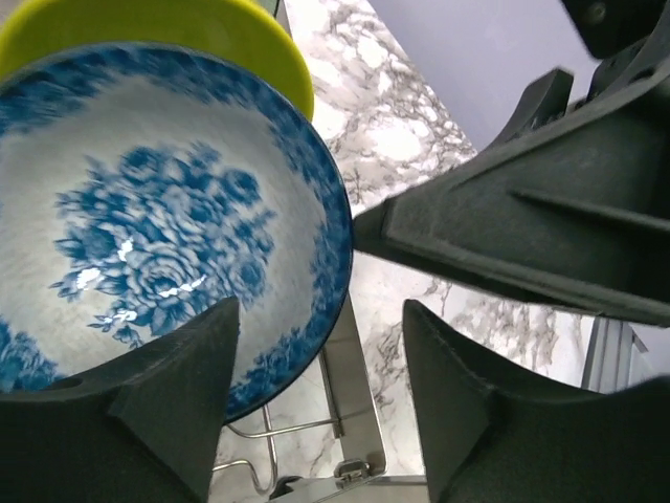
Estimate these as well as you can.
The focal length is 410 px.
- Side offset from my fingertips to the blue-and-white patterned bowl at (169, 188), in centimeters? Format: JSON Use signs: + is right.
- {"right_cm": -5.5}
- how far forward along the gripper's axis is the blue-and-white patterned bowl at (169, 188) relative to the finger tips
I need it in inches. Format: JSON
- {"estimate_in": 1.4}
